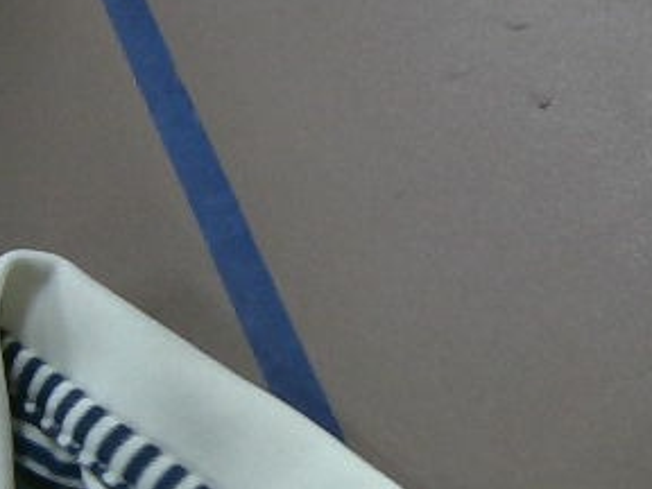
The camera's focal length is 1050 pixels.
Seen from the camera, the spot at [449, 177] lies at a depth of 8.8 in.
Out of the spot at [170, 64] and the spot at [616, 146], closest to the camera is the spot at [616, 146].
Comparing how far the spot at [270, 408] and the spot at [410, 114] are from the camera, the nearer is the spot at [270, 408].
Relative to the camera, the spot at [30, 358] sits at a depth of 8.6 in.
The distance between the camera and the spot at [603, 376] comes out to 7.7 in.
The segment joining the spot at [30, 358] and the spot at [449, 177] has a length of 3.7 in.
